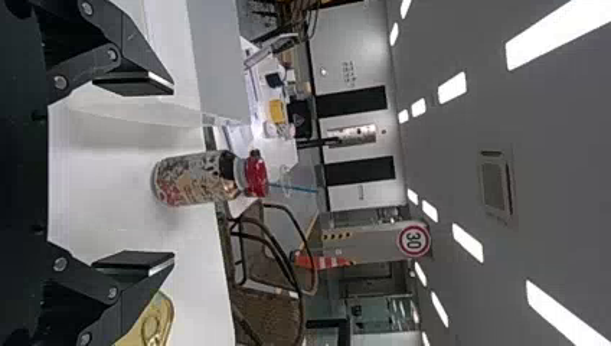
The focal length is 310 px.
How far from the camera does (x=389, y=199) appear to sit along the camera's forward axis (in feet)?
27.960

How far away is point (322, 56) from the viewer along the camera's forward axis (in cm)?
788.7

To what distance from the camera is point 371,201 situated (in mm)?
8536

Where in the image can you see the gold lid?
(153, 323)
